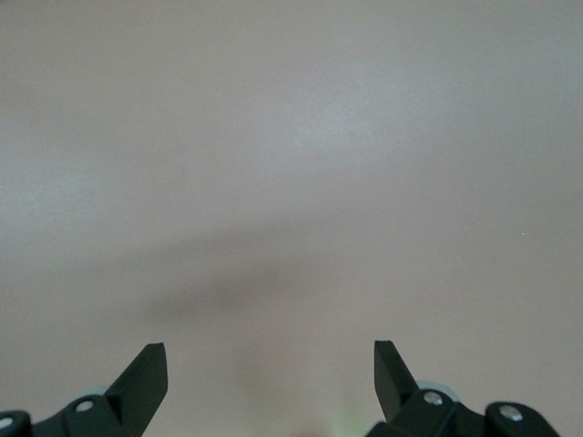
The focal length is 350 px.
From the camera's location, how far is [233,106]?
609mm

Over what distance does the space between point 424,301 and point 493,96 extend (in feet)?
1.26

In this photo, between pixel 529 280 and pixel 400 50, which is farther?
pixel 529 280

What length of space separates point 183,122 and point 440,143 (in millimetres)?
451

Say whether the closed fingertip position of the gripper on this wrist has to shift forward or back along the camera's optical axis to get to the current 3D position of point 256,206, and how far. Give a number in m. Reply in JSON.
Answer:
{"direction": "forward", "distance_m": 0.470}

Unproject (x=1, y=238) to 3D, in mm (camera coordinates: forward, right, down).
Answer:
(645, -540, 35)

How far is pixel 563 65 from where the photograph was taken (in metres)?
0.59

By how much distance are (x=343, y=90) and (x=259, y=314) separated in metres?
0.43

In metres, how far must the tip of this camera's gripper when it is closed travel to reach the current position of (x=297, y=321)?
0.52

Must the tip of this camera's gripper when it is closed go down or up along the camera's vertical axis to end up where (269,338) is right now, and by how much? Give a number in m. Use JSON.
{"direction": "down", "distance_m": 0.165}

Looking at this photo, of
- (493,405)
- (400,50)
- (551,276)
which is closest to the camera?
(493,405)

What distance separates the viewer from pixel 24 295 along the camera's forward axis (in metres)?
0.66

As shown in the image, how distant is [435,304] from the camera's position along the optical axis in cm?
65.4

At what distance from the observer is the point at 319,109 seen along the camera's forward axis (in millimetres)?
609

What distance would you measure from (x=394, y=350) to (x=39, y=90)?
0.73 metres

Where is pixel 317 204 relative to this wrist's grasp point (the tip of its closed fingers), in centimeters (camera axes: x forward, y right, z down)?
(46.8, 5.3, -8.8)

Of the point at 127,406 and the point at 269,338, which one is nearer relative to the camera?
the point at 127,406

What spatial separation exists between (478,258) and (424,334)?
0.573 ft

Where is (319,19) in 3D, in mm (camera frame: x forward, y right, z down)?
(588, 43, -337)

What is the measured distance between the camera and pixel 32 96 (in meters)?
0.61

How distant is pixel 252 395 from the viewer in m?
0.68

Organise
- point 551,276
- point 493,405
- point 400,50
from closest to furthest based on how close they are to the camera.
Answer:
point 493,405, point 400,50, point 551,276

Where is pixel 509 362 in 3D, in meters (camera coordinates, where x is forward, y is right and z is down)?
(0.669, 0.414, 0.274)

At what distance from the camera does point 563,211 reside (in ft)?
2.06

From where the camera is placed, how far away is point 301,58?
597 millimetres

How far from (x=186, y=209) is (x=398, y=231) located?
0.39 m

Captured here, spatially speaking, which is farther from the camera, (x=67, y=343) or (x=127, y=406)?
(x=67, y=343)
